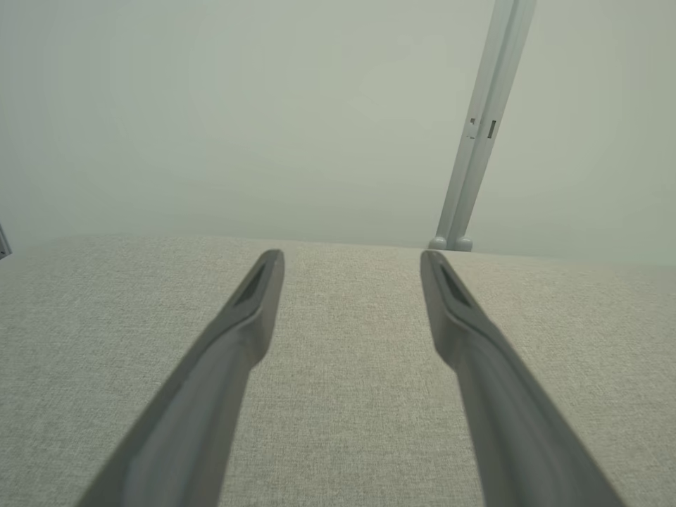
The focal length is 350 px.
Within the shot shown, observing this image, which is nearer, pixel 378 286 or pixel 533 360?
pixel 533 360

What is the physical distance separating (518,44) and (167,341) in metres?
0.708

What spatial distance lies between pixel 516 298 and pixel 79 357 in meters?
0.403

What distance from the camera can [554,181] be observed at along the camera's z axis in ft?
2.378

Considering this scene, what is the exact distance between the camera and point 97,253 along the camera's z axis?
0.385m

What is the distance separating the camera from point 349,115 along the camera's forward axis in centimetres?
63.8

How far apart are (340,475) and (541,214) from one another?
29.78 inches

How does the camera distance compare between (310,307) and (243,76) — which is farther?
(243,76)

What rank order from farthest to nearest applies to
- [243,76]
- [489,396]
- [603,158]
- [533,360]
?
[603,158]
[243,76]
[533,360]
[489,396]

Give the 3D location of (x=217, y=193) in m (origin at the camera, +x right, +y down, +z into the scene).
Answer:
(-0.247, -0.125, 0.704)

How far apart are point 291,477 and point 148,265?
26.9cm

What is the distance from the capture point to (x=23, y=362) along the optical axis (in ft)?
0.812

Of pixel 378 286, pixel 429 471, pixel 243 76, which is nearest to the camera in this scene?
pixel 429 471

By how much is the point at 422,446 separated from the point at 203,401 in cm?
20.0

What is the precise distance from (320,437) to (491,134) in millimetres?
653

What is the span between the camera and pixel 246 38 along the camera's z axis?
0.564m

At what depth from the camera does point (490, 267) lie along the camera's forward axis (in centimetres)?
43.2

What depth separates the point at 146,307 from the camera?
12.04 inches

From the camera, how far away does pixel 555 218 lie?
0.769 meters

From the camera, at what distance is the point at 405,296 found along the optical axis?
35.0 cm

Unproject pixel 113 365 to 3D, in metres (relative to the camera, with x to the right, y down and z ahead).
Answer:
(-0.164, 0.082, 0.252)

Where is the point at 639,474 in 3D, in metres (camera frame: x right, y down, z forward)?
(0.196, 0.144, 0.214)

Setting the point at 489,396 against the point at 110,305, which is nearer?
the point at 489,396
